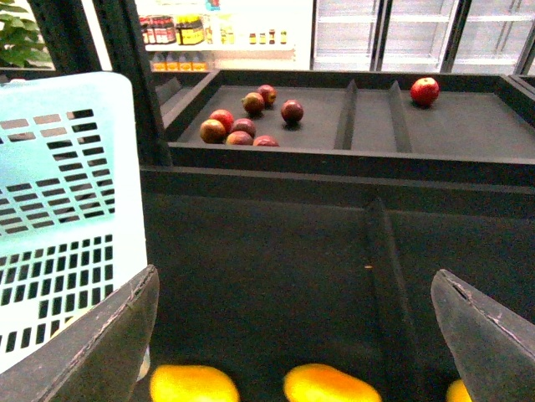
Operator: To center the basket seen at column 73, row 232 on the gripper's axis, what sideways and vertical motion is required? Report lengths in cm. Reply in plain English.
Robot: The gripper should go 25.5 cm to the left and 17.0 cm down.
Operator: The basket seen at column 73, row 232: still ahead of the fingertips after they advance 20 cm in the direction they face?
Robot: yes
